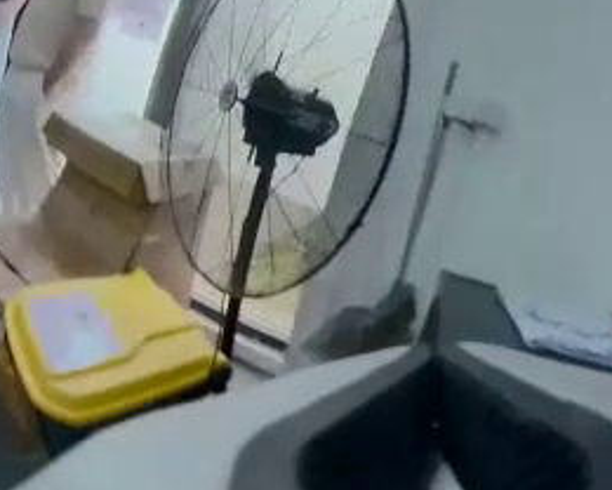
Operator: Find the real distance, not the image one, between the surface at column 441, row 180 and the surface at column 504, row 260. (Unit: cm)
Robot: 30.0 centimetres
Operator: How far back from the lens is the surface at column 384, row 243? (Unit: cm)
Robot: 100.0 centimetres
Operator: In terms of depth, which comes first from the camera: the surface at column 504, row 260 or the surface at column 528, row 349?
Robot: The surface at column 528, row 349
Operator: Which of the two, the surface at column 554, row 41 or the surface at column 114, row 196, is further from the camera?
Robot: The surface at column 114, row 196
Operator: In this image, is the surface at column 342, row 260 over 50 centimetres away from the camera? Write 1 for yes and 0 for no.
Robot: 1
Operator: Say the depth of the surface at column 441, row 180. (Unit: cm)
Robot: 91.9 centimetres
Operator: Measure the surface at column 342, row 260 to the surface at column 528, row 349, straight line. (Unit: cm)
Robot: 64.9 centimetres
